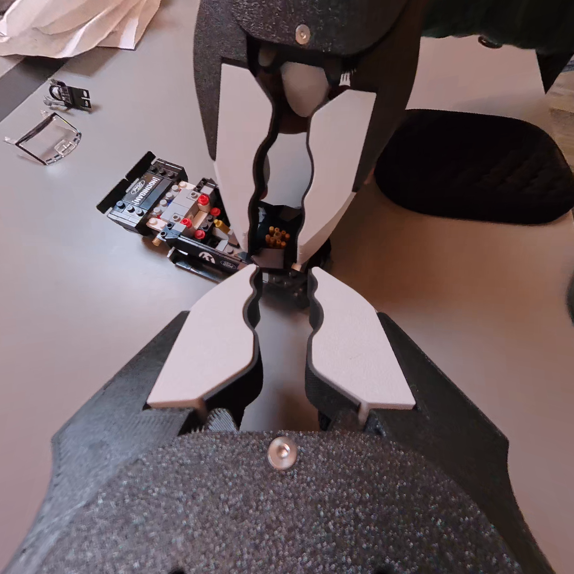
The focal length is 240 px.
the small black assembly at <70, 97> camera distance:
9.6 inches
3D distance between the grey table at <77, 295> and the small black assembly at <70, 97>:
8.7 inches
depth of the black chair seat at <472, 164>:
8.7 inches
